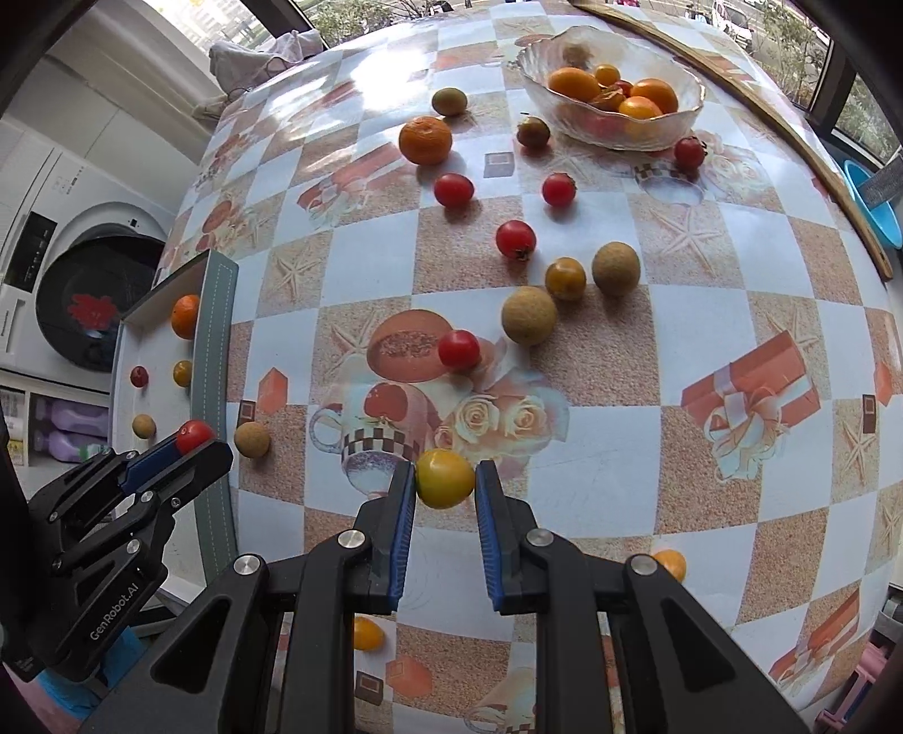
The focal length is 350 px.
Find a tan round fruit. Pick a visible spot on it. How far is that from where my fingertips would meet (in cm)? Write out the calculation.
Where the fingertips would meet: pixel (445, 481), depth ≈ 12.9 cm
Tan round fruit: pixel (528, 311), depth ≈ 14.7 cm
Forward = object depth - fingertip depth = 14.7 - 12.9 = 1.8 cm
Right of the fingertips ≈ 3.7 cm
Down from the fingertips ≈ -6.9 cm
Total distance = sqrt(forward^2 + right^2 + down^2) = sqrt(1.8^2 + 3.7^2 + (-6.9)^2) = 8.0 cm
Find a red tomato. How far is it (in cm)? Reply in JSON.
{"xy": [515, 238], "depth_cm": 16.1}
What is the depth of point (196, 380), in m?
0.201
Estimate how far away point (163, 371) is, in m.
0.265
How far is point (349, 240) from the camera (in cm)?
21.6
